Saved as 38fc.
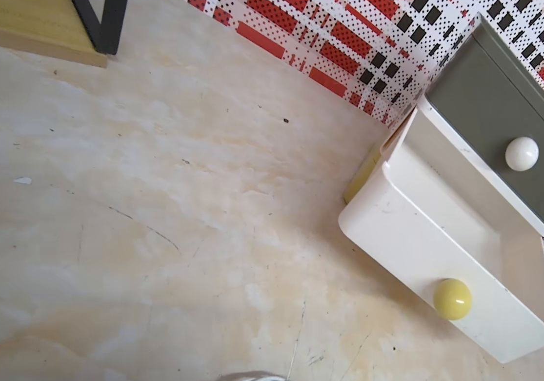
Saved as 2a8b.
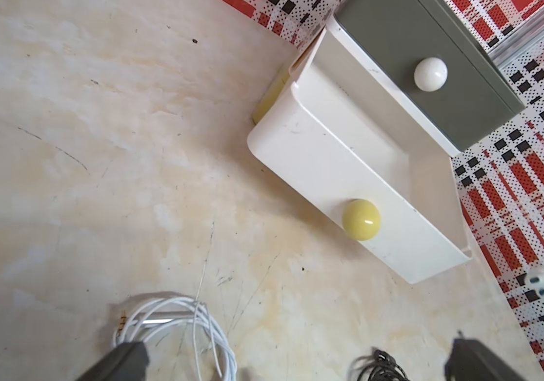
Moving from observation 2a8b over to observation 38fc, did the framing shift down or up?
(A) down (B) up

(B) up

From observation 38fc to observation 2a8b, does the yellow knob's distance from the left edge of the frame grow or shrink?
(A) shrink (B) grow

(A) shrink

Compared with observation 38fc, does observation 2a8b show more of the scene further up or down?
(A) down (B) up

(A) down

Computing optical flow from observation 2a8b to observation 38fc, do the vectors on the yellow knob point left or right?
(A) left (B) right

(B) right

